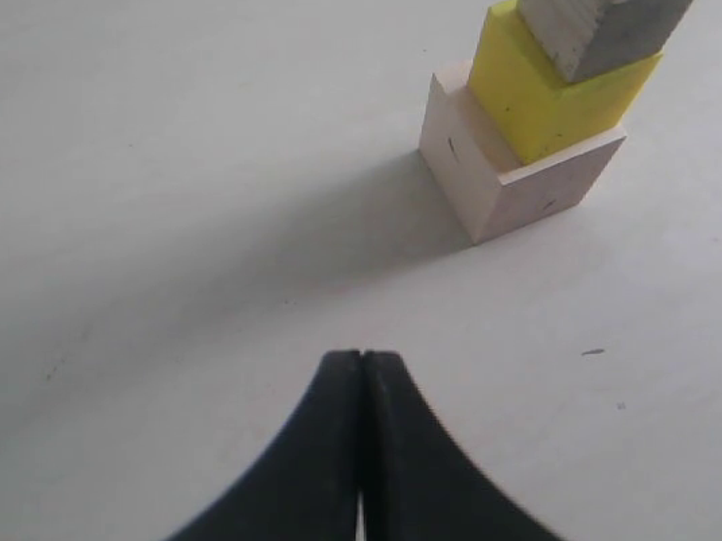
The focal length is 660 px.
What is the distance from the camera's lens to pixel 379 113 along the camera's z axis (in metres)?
0.453

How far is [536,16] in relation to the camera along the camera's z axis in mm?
291

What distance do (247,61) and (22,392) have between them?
0.258 m

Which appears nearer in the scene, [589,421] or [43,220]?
[589,421]

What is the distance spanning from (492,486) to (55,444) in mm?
344

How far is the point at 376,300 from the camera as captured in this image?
0.400m

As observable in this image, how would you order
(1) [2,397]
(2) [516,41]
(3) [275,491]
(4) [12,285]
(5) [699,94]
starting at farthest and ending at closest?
(5) [699,94] → (4) [12,285] → (1) [2,397] → (2) [516,41] → (3) [275,491]

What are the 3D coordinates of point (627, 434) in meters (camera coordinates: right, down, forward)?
(0.146, 0.089, 0.375)

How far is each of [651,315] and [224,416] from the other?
0.256 metres

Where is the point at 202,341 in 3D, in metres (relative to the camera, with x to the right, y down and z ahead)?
(-0.091, 0.041, 0.387)

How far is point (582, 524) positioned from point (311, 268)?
0.202 metres

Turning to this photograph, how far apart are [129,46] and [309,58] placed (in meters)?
0.129

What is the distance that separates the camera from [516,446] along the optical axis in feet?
1.216

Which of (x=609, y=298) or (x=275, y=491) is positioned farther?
(x=609, y=298)

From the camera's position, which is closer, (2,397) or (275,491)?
(275,491)

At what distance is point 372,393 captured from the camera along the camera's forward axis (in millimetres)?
100

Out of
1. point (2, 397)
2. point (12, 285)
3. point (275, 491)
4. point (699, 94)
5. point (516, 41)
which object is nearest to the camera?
point (275, 491)

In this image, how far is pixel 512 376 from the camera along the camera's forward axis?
385mm

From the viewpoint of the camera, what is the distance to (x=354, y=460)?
0.094 meters

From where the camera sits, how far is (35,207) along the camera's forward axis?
41.7cm

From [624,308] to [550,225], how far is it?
0.219 ft

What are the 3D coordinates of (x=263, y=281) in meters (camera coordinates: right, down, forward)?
(-0.059, 0.007, 0.403)

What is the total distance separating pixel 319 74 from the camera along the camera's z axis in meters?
0.465
